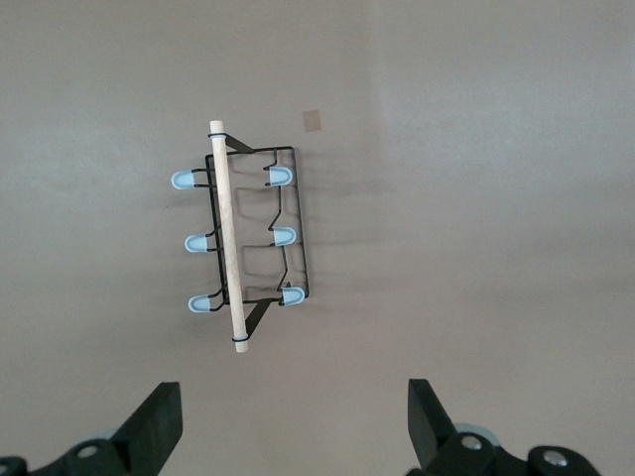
Between the spot at column 175, row 244 and the cup holder at column 247, row 238, the distance is 11 cm.
From the spot at column 598, row 357 to the spot at column 58, row 115 it is 90 cm.
The distance between the lens and the cup holder at column 247, row 238 is 58 cm.
In camera coordinates, the spot at column 58, row 115 has a depth of 57 cm.
